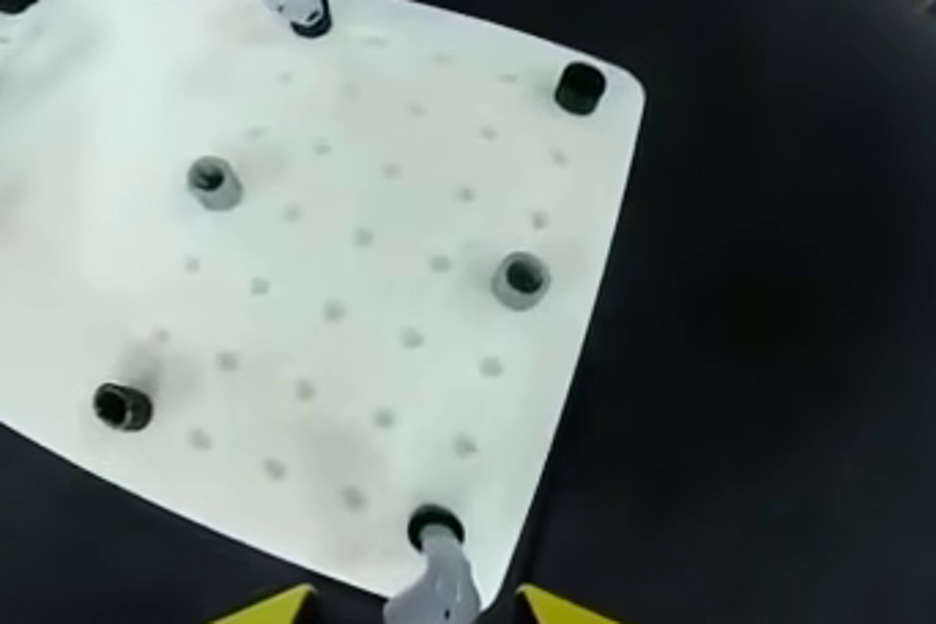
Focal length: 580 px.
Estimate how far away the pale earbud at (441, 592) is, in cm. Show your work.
True span ≈ 1.3 cm
Edges: (416, 579), (480, 612)
Apparent span = √((480 − 416)² + (612 − 579)²) = 72 px
Depth = focal length × true span ÷ apparent span = 580 × 1.3 ÷ 72 = 10.5 cm
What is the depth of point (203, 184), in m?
0.130
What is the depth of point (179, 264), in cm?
13.7
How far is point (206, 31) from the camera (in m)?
0.144
